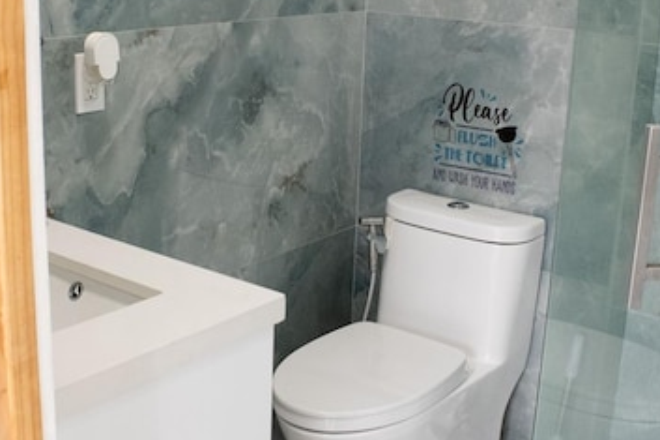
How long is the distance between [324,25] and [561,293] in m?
1.19

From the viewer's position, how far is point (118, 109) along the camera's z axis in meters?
2.15

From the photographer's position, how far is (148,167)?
226 cm

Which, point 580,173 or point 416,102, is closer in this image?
point 580,173

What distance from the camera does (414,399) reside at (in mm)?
2271

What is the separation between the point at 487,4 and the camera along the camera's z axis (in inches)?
101

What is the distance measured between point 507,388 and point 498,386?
0.20ft

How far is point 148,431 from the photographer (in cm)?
146

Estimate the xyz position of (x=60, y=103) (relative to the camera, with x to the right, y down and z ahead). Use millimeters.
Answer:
(-546, -235, 2013)

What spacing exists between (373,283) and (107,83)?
1.03 meters

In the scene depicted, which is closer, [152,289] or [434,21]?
[152,289]

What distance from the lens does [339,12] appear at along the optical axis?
2711 mm

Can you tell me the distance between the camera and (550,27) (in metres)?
2.49

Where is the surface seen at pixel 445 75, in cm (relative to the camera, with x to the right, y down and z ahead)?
(31, -38, 268)

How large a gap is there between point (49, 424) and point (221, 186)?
1.63 meters

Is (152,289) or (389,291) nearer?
(152,289)

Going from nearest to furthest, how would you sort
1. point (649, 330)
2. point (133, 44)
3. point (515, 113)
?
point (649, 330)
point (133, 44)
point (515, 113)

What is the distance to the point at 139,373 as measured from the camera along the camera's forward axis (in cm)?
138

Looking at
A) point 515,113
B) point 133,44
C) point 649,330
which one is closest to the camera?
point 649,330

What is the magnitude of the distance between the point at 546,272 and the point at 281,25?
934 millimetres

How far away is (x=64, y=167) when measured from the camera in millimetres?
2061

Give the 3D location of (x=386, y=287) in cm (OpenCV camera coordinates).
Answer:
(15, 18, 269)

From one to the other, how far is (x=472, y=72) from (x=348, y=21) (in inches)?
14.8
